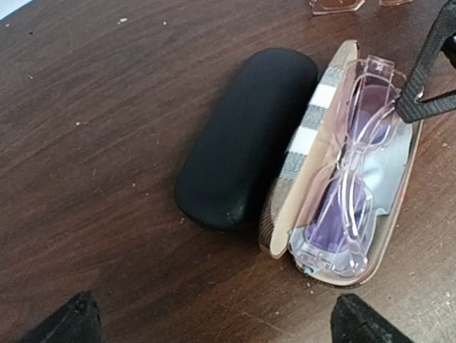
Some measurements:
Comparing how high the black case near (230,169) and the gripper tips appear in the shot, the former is higher.
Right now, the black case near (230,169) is 123 mm from the gripper tips.
